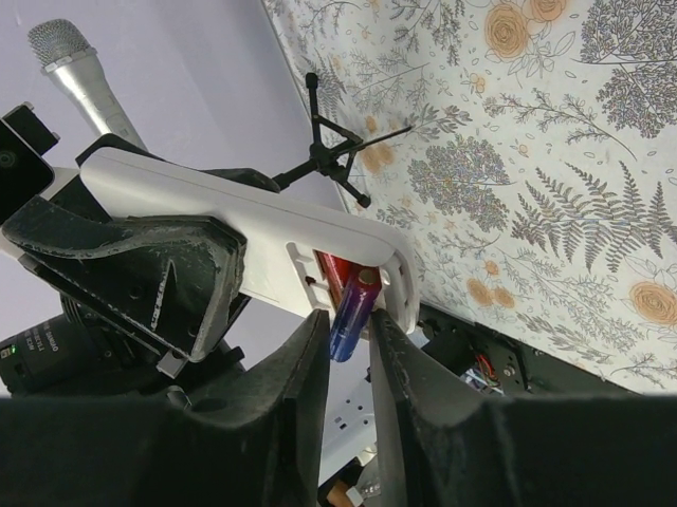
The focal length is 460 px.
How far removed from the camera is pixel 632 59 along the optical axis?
27.0cm

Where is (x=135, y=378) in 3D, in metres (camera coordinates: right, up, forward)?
(-0.122, -0.076, 0.278)

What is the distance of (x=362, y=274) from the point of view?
131 millimetres

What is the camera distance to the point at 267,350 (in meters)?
0.843

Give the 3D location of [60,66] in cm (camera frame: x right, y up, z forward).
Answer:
(-23.8, 16.1, 39.8)

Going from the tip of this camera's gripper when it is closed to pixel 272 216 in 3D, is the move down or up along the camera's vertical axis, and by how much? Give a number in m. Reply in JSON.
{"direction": "up", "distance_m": 0.031}

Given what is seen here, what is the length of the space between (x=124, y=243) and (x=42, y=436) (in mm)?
146

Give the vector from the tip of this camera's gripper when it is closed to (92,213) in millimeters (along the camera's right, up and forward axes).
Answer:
(-116, 38, 63)

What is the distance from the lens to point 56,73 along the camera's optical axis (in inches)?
15.86

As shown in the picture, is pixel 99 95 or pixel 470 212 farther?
pixel 470 212

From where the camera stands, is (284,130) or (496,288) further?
(284,130)

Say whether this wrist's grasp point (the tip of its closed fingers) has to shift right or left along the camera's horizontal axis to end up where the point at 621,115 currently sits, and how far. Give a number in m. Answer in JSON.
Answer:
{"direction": "right", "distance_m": 0.182}

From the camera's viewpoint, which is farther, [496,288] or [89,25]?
[89,25]

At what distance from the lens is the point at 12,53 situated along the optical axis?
1.899 feet

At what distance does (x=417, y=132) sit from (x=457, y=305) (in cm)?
24.4

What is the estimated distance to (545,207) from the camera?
389mm

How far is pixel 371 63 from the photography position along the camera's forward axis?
48.9cm

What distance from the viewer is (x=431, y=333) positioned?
26.60 inches

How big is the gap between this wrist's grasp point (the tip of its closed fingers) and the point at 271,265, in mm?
31

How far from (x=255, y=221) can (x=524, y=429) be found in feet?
0.379

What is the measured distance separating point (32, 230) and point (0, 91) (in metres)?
0.526

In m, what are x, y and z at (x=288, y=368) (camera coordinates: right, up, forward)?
(-0.010, -0.023, 0.091)

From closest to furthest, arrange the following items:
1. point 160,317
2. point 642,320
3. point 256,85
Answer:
point 160,317, point 642,320, point 256,85

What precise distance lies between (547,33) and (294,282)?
272 millimetres

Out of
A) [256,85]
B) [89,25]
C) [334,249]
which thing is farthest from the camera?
[256,85]

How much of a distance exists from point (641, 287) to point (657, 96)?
0.153 metres

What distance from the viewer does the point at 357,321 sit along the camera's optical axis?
137mm
